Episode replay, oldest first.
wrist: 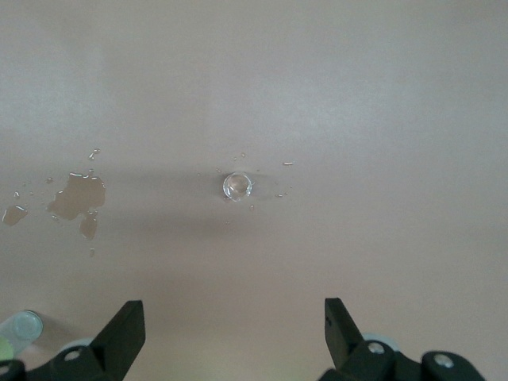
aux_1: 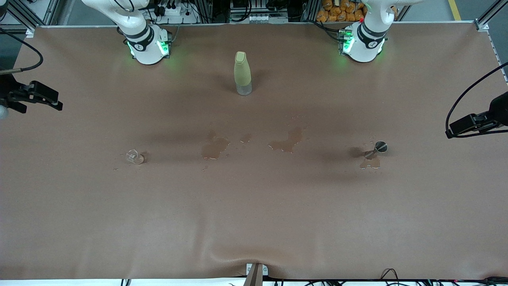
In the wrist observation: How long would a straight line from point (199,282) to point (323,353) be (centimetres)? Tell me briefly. Around 32.1 centimeters.
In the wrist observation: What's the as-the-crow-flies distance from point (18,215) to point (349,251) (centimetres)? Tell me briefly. Around 69.5 centimeters, point to point.
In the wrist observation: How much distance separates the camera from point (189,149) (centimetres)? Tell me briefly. 60.7 centimeters from the camera.
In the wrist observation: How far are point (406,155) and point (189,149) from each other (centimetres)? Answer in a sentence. The distance is about 43.1 centimeters.
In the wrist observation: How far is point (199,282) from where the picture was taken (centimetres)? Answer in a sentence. It's about 65.6 centimeters away.
